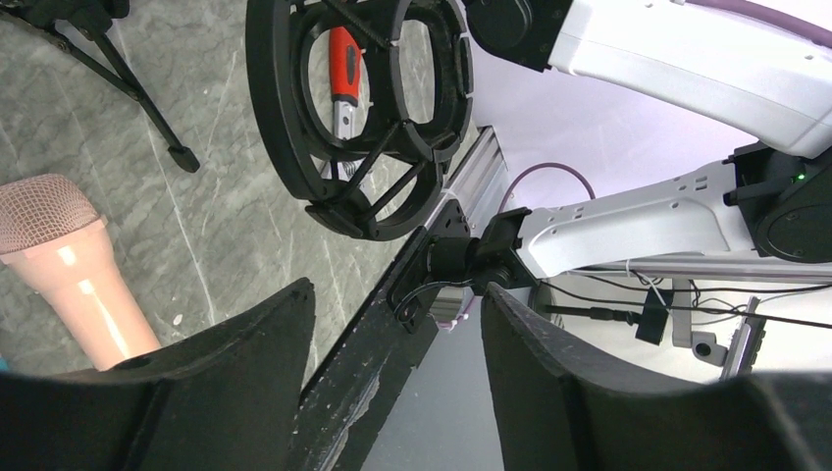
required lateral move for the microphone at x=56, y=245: Left.
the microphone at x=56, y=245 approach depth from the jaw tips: 4.7 centimeters.
